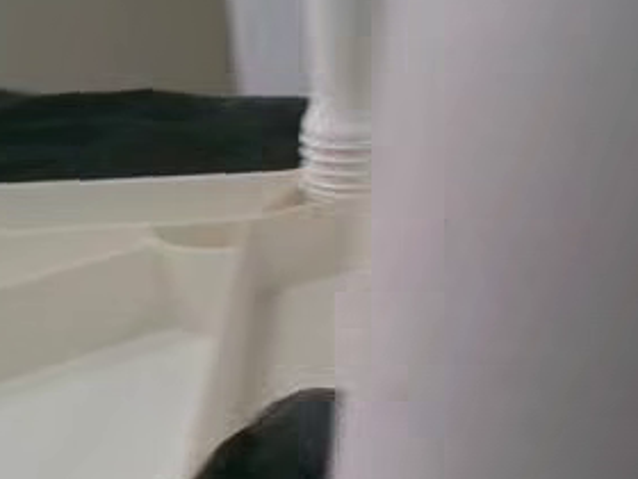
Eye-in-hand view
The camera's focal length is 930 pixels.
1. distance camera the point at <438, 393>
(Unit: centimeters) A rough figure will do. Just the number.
6
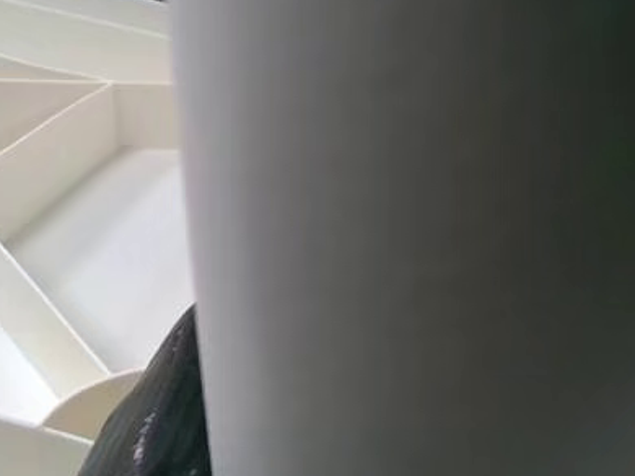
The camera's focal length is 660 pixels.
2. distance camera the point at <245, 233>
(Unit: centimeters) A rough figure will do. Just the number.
6
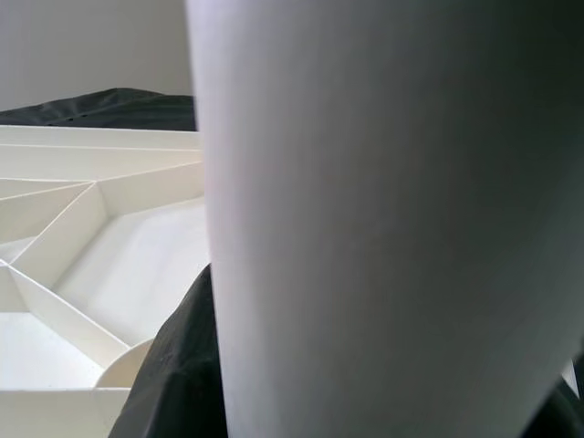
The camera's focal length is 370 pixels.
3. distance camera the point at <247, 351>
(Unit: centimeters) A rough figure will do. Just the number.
6
